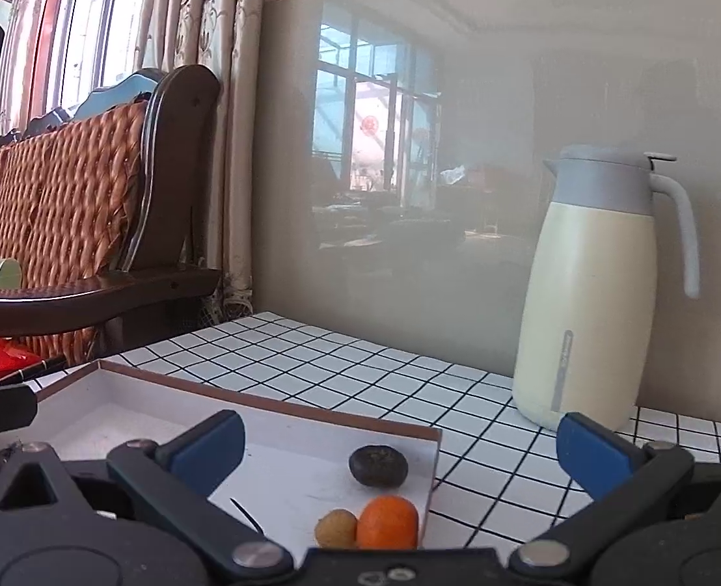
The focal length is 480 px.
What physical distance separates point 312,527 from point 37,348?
788 millimetres

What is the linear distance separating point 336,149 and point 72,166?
22.24 inches

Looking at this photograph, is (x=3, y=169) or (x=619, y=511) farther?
(x=3, y=169)

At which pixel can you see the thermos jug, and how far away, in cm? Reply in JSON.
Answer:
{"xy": [590, 289], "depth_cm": 39.5}

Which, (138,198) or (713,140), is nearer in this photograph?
(713,140)

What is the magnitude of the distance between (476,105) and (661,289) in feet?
1.047

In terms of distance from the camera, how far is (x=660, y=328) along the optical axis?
1.572 feet

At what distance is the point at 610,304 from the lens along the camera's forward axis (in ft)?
1.278

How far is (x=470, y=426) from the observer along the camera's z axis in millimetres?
446

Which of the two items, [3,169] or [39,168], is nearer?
[39,168]

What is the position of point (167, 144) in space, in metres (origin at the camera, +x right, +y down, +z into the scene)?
(-0.306, -0.233, 0.697)

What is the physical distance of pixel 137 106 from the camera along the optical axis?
720 mm

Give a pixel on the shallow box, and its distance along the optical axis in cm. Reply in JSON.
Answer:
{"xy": [284, 412], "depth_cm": 38.0}

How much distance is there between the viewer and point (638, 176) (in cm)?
37.3

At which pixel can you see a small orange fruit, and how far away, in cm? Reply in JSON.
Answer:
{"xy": [388, 522], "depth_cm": 25.8}

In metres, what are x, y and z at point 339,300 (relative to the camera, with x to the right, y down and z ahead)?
(-0.032, 0.011, 0.739)

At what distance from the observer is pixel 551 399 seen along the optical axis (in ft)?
1.386

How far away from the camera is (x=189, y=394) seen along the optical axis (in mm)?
401

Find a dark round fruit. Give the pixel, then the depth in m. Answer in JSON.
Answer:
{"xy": [379, 466], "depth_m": 0.332}

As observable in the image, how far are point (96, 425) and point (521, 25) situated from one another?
2.124 ft

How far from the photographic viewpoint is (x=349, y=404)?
1.600 feet
